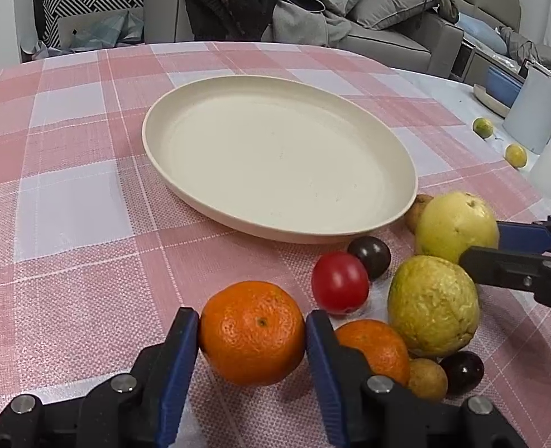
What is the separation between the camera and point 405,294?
14.1 centimetres

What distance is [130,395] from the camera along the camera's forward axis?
0.231 feet

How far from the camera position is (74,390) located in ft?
0.37

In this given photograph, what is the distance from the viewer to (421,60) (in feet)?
4.39

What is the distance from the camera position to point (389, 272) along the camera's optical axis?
0.20 meters

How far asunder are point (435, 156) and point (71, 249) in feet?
1.09

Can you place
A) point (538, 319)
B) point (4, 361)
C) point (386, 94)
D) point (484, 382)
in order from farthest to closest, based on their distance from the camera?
point (386, 94)
point (538, 319)
point (484, 382)
point (4, 361)

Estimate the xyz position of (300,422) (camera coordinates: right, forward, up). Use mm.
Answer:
(12, 128, -84)

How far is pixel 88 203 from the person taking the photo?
0.613 ft

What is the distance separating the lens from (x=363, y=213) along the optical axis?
227 millimetres

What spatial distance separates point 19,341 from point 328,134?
0.27 m

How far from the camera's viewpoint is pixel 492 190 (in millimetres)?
309

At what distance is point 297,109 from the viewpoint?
11.98 inches

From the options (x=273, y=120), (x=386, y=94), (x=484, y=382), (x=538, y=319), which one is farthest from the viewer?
(x=386, y=94)

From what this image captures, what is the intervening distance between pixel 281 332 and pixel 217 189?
12.3 cm

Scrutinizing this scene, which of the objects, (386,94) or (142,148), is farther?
(386,94)

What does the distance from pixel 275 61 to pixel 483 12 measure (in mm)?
2861

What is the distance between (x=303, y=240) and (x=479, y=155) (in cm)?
31.8

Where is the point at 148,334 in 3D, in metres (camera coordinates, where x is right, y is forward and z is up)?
(-0.057, 0.141, -0.050)

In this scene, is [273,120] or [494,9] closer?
[273,120]

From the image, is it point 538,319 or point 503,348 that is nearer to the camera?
point 503,348

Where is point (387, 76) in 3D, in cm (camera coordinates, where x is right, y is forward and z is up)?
(17.9, 48.9, 23.3)

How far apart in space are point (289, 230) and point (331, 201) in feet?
0.24
